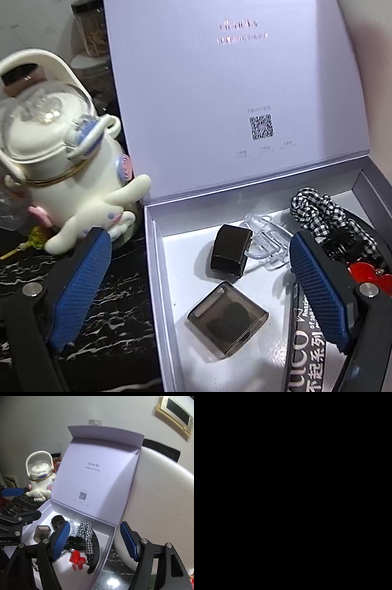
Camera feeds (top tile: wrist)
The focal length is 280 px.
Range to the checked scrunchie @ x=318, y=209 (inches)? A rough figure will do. 9 in.
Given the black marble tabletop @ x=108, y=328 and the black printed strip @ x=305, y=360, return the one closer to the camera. The black printed strip.
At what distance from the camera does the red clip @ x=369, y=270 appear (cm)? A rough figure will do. 18 cm.
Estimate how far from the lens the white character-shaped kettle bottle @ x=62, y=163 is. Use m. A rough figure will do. 0.18 m.
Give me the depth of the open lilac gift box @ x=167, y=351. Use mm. 165 mm.
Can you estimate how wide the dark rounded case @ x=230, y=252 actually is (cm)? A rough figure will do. 3 cm.
